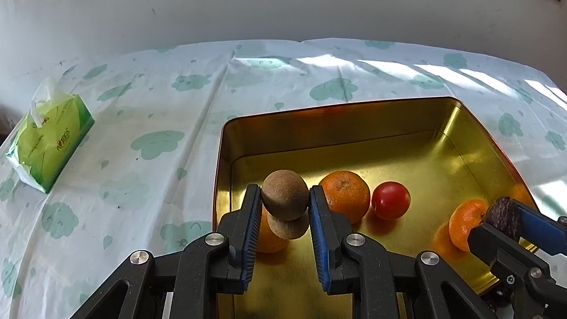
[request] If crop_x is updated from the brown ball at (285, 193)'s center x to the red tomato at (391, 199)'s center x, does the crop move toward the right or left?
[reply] right
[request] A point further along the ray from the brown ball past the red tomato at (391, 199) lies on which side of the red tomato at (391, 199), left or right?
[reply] right
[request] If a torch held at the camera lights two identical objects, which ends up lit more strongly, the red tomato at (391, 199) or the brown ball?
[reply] the brown ball
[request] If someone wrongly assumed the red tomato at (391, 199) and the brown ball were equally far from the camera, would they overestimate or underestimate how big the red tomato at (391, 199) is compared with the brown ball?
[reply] underestimate
